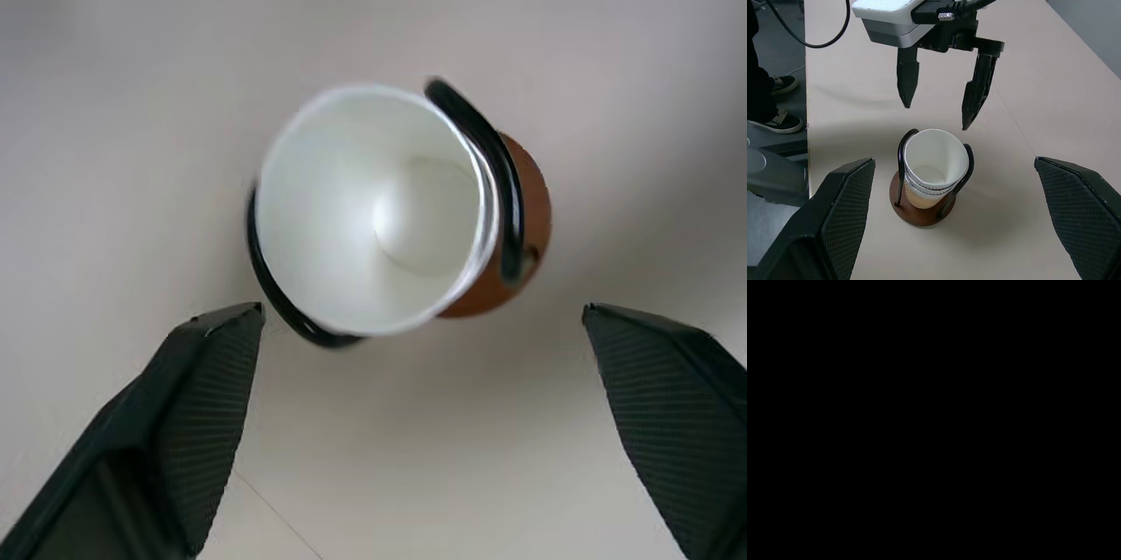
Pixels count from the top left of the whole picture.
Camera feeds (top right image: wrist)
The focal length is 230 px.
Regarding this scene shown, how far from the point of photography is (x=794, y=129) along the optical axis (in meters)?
1.20

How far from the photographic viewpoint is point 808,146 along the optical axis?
14.74 inches

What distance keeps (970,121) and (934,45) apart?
7.9 cm

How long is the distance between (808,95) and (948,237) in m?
0.35

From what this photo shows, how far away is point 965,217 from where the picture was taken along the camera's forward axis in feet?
1.14

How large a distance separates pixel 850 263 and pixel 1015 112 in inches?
18.34

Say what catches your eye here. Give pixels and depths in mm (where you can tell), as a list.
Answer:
- paper cups (932, 166): 319 mm
- wire cup holder (913, 212)

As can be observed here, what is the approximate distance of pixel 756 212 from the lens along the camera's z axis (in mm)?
1023

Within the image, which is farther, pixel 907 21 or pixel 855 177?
pixel 907 21

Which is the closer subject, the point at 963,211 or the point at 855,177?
the point at 855,177

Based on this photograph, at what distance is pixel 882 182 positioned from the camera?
0.36m

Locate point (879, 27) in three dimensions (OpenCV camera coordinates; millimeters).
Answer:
(-33, -73, 149)

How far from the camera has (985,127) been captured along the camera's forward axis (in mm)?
448

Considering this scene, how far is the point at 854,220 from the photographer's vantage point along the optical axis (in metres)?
0.08

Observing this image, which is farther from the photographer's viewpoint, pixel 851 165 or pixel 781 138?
pixel 781 138

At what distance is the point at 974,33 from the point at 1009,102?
1.046 feet

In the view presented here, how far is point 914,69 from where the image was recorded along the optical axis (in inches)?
10.07

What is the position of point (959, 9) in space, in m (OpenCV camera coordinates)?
(0.017, -0.079, 0.138)
